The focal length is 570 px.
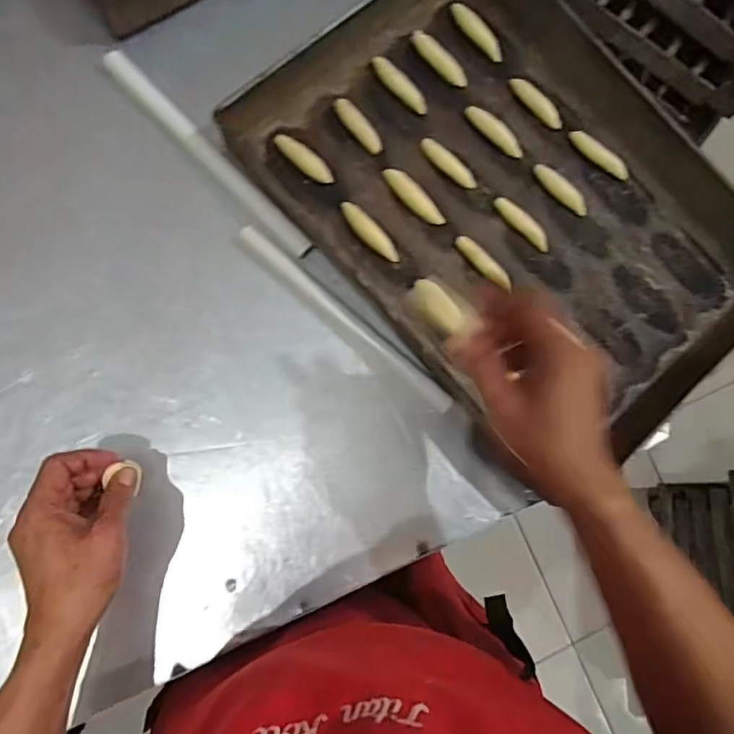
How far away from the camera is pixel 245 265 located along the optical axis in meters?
0.570

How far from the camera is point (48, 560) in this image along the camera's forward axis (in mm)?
413

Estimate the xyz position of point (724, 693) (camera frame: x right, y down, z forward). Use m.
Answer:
(0.211, 0.192, 0.336)

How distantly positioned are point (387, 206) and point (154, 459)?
1.141ft

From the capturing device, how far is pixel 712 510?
1.242 meters

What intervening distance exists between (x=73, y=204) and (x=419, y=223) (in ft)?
1.170

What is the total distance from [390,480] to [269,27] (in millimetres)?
526

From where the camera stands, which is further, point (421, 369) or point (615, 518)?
point (421, 369)

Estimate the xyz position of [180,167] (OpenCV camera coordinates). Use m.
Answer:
(-0.189, -0.202, 0.578)

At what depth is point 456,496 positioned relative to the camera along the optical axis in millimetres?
574

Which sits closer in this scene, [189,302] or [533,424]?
[533,424]

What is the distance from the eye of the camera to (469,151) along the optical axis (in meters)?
0.620

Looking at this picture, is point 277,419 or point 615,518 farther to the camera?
point 277,419

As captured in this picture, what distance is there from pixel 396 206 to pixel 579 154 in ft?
0.706

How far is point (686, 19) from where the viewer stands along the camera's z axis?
3.656 ft

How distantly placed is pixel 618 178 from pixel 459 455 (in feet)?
1.160

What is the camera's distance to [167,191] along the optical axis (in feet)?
1.894

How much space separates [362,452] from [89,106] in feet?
1.495

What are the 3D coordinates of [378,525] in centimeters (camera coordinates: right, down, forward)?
(1.1, 15.6, 56.2)

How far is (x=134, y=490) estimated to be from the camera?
49.2cm

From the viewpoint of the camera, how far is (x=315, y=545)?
549 millimetres
